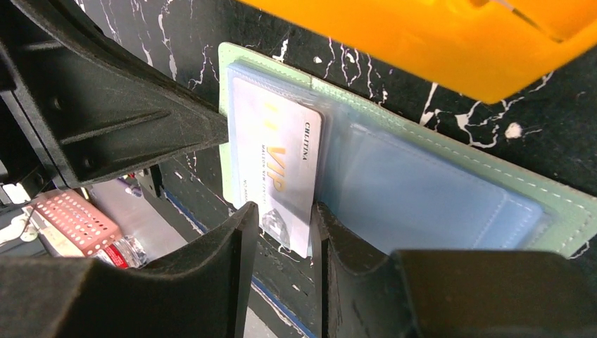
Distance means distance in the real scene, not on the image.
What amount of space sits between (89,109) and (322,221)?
0.390 feet

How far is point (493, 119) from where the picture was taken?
8.9 cm

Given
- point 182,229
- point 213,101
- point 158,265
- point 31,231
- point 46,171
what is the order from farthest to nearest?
point 31,231
point 182,229
point 213,101
point 46,171
point 158,265

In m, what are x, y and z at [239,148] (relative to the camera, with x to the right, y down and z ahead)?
(-0.032, -0.012, 0.162)

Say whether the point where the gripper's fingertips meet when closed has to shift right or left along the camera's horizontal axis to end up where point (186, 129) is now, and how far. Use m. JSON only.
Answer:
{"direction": "left", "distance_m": 0.051}

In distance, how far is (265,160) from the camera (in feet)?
0.500

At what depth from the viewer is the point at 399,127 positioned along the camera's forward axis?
10.8 cm

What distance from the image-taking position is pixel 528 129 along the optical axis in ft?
0.278

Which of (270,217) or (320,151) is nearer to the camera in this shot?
(320,151)

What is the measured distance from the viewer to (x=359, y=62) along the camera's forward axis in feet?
0.360

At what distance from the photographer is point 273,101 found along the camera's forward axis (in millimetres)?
133

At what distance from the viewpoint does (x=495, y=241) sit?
0.098 m

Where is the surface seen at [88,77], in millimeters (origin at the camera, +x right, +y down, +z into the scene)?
(-94, -42, 134)

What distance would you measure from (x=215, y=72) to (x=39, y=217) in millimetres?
828

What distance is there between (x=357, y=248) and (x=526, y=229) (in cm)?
5.4

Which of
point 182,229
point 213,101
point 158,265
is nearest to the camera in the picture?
point 158,265

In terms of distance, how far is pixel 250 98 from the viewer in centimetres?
14.1

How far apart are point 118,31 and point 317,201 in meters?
0.210

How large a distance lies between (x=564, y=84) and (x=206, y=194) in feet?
0.769

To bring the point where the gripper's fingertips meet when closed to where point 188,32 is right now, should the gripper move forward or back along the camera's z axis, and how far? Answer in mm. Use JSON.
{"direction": "forward", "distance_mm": 22}

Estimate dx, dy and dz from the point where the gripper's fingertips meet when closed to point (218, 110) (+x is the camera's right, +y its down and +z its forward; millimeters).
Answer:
(-37, -52, 21)

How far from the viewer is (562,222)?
87 millimetres

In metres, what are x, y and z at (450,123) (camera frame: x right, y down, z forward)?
(0.049, -0.016, 0.098)

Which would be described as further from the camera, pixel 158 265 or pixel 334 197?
pixel 334 197

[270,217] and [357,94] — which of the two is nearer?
[357,94]

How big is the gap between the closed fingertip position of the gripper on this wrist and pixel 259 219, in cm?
3.4

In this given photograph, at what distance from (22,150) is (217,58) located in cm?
9.8
